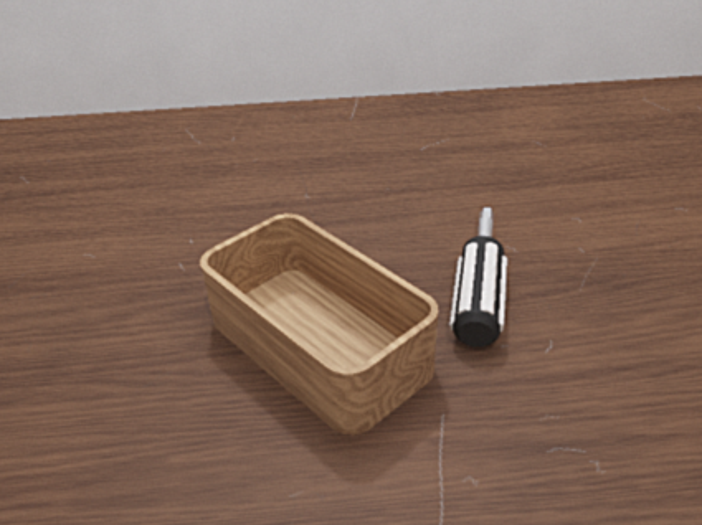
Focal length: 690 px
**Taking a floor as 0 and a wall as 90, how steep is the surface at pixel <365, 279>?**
~90°.

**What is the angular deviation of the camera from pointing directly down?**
~52°.

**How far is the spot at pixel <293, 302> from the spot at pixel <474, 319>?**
~9.5 cm.

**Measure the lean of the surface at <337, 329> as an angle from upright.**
~90°.

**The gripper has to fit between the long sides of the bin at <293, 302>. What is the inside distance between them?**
~5.3 cm.

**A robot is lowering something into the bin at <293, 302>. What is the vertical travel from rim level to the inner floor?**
~3.5 cm.

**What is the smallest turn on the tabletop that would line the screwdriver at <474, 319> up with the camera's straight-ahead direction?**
~13°.

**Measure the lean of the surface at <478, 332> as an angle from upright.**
~0°.

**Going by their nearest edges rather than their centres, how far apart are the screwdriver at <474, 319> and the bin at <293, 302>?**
~1.4 cm.

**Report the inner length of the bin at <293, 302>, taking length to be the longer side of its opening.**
~10.3 cm.

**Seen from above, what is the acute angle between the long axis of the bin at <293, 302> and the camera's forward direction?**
~41°.

